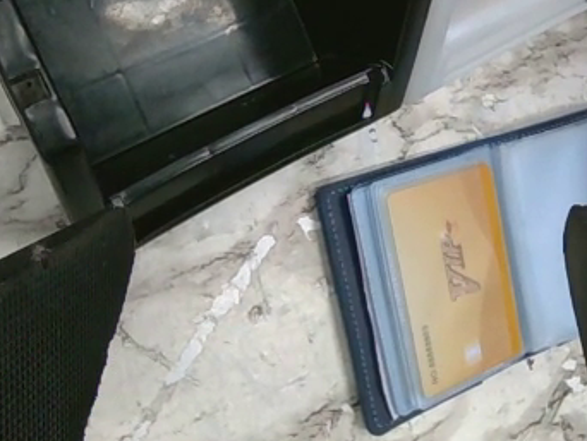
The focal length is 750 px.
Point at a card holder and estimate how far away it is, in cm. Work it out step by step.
Location: (546, 167)
Edge pixels: (492, 137), (556, 343)
Apparent size = √((556 - 492)² + (343 - 137)²) = 216 px
True size ≈ 9.9 cm
Distance = focal length × true size / apparent size = 750 × 9.9 / 216 = 34.4 cm
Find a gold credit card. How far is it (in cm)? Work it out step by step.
Location: (440, 210)
Edge pixels: (437, 177), (474, 376)
Apparent size = √((474 - 437)² + (376 - 177)²) = 202 px
True size ≈ 8.6 cm
Distance = focal length × true size / apparent size = 750 × 8.6 / 202 = 31.9 cm
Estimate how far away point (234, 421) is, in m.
0.274
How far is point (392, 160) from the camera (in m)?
0.308
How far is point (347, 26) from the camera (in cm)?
25.1
